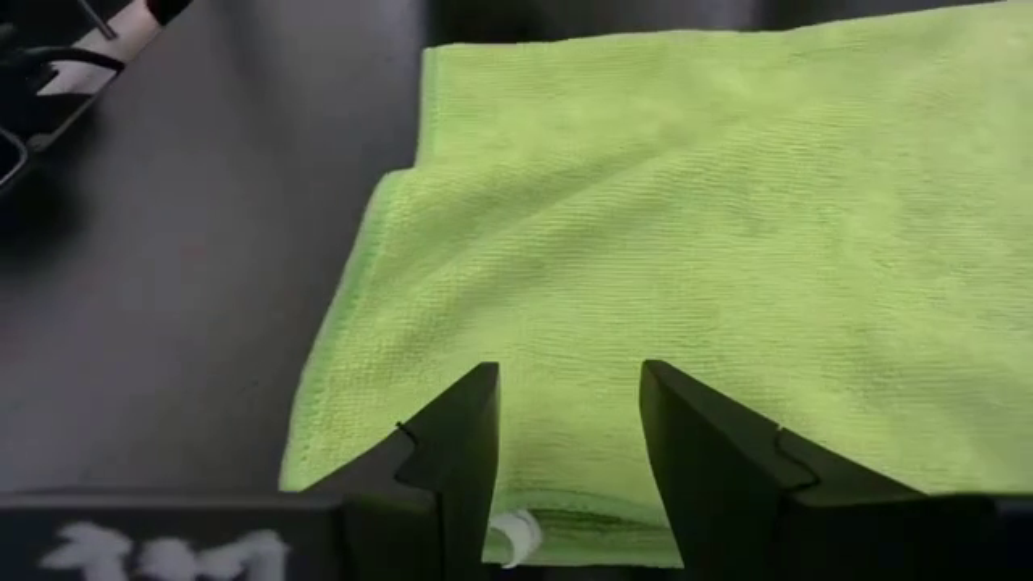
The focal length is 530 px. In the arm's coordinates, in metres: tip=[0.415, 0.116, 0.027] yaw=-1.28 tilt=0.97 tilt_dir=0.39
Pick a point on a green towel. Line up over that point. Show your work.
Green towel: at (727, 202)
Where the gripper would land: (576, 429)
Gap right in the picture ~ 0.051 m
Gap up in the picture ~ 0.068 m
Picture right, in the arm's axes = (cos(yaw), sin(yaw)) = (cos(-1.28), sin(-1.28)) = (0.287, -0.958)
Picture up, in the arm's axes = (-sin(yaw), cos(yaw)) = (0.958, 0.287)
Move = gap right * picture right + gap up * picture up = 0.051 * (0.287, -0.958) + 0.068 * (0.958, 0.287) = (0.080, -0.029) m
New position = tip + move = (0.415, 0.116) + (0.080, -0.029) = (0.495, 0.087) m
Distance to move = sqrt(0.080**2 + (-0.029)**2) = 0.085 m
Lined up before moving (within 0.02 m)? 0.085 >= 0.02, so no
